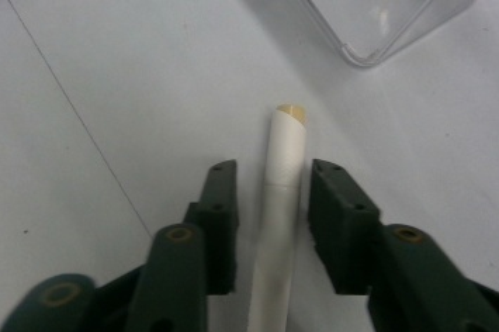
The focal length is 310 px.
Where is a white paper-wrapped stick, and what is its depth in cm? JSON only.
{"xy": [273, 270], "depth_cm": 10.0}
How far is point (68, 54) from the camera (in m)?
0.119
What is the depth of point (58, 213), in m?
0.113
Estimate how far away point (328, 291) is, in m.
0.109
